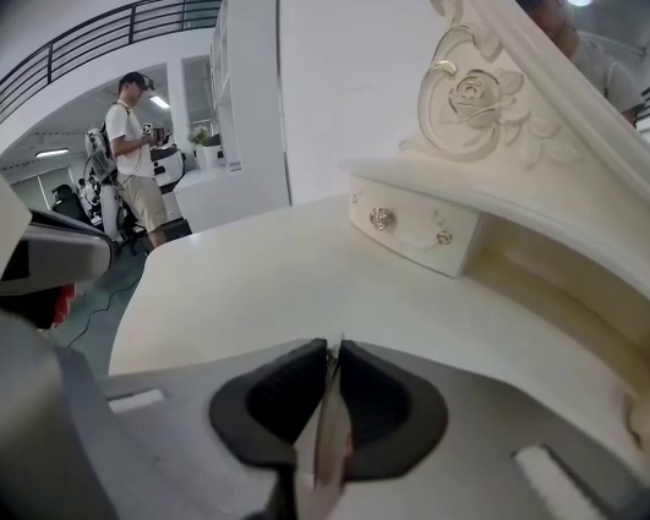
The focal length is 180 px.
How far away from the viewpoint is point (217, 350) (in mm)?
122

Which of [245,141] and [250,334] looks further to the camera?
[245,141]

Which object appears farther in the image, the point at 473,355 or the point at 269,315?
the point at 269,315

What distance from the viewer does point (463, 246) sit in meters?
0.14

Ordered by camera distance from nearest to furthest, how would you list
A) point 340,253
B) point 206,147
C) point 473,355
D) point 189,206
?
point 473,355 → point 340,253 → point 189,206 → point 206,147

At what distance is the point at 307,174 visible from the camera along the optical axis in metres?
0.77

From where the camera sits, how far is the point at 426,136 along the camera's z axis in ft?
0.69

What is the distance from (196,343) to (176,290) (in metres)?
0.09

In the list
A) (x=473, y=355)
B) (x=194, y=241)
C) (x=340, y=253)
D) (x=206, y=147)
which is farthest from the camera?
(x=206, y=147)

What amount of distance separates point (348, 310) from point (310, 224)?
0.17m

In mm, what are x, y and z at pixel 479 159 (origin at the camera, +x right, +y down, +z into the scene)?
(196, -127, 172)

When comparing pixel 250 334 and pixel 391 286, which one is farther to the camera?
pixel 391 286

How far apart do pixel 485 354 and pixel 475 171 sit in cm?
21.7

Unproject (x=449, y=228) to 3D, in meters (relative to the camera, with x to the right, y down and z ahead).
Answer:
(0.113, -0.028, 0.146)

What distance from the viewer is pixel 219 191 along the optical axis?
88.9 centimetres

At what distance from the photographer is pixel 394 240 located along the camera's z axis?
19.9 centimetres

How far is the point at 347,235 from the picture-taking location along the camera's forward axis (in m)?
0.25

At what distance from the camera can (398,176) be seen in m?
0.16

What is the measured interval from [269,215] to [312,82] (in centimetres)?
55.9

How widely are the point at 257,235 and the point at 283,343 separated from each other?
0.18 m

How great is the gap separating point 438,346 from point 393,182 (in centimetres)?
15.3

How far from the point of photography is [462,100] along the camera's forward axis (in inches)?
5.68

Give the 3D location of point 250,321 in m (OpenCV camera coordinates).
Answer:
(-0.062, 0.051, 0.144)
